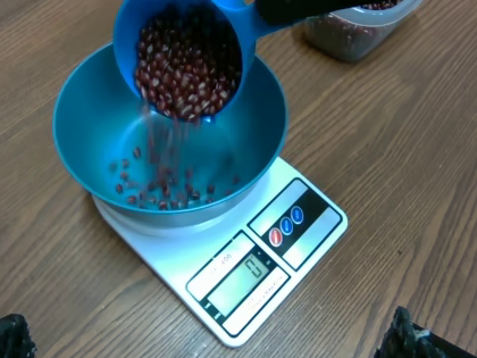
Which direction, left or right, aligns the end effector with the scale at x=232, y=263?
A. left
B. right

B

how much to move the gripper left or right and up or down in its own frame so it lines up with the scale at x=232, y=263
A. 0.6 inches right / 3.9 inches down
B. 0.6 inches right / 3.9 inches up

A

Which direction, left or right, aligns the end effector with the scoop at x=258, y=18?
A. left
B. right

B

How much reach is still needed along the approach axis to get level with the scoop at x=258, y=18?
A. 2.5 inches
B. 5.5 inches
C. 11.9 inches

B

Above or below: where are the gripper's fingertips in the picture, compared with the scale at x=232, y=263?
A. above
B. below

B

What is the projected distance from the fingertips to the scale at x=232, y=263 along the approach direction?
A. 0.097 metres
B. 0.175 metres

B

